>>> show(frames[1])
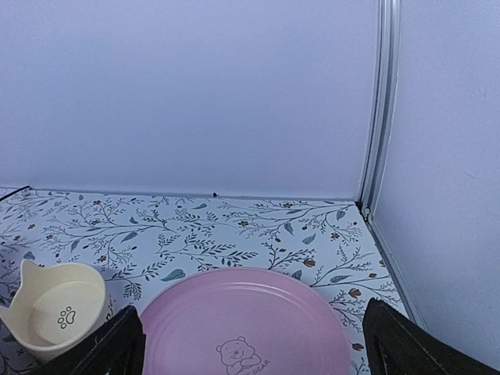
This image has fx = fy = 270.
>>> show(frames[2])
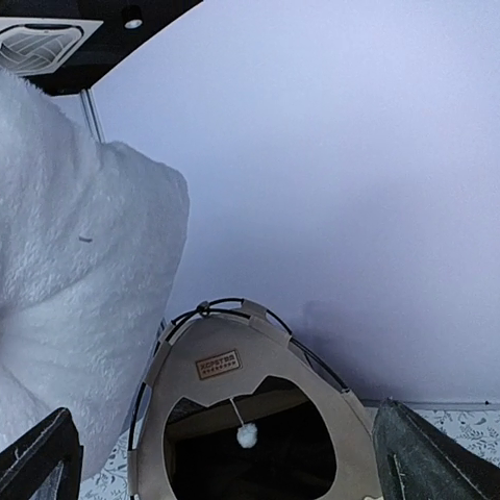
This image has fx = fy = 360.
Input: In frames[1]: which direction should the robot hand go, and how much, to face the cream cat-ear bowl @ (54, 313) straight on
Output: 226 mm left / 140 mm down
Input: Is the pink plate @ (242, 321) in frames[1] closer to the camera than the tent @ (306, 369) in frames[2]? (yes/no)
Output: yes
